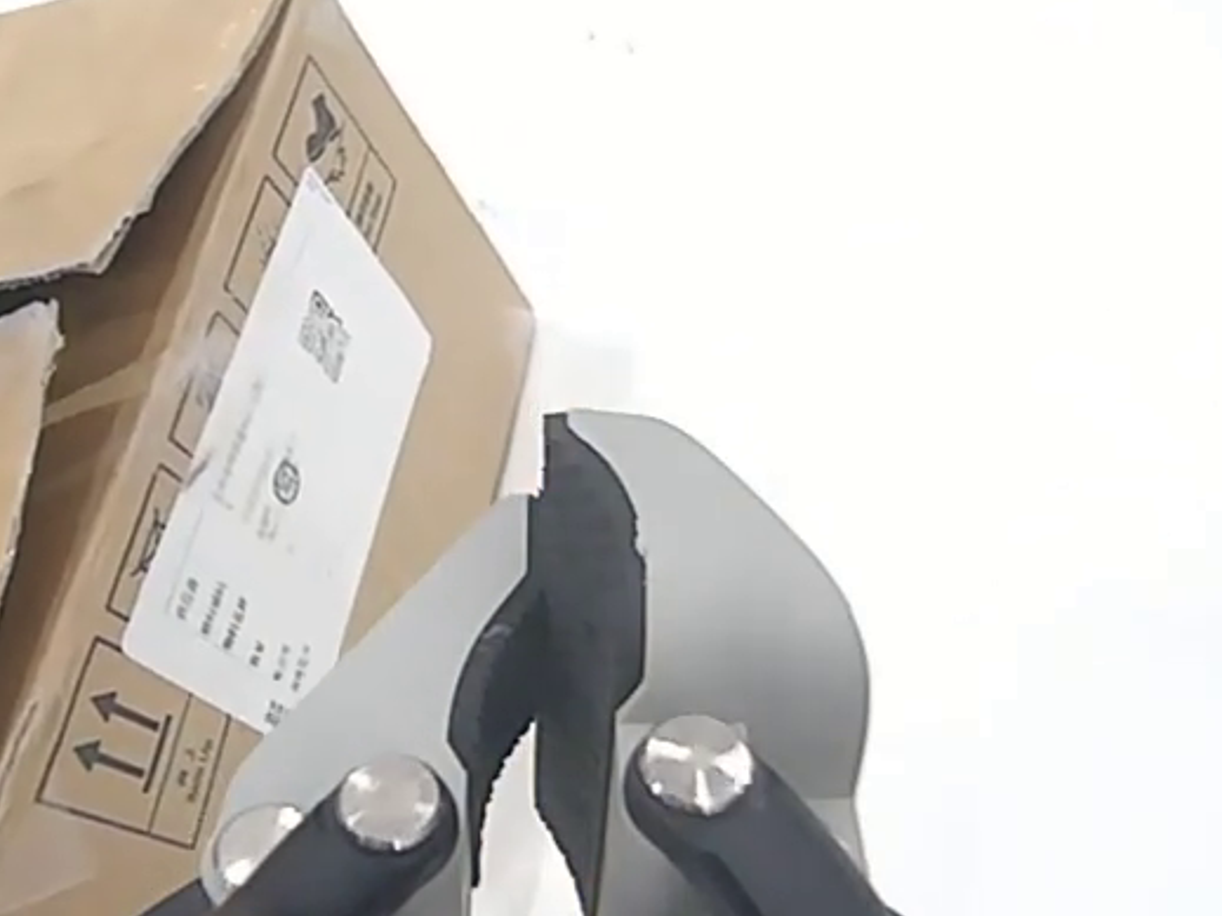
Query: How long would the white label at x=253, y=578 be if I held it up to a ruler? I need it in cm. Reply in plain English.
Result: Looks like 12.6 cm.
Query: How far off is the white label at x=253, y=578 from whoever took this picture? I need it in cm. Reply in plain English.
Result: It's roughly 27.8 cm from the lens.
Query: Between the white label at x=253, y=578 and the box at x=22, y=389, how far is it? I need it in cm. Reply in plain English.
Result: About 7.0 cm apart.
Query: The box at x=22, y=389 is how far from the camera? I need it in cm. Reply in plain English.
Result: Around 23.6 cm.
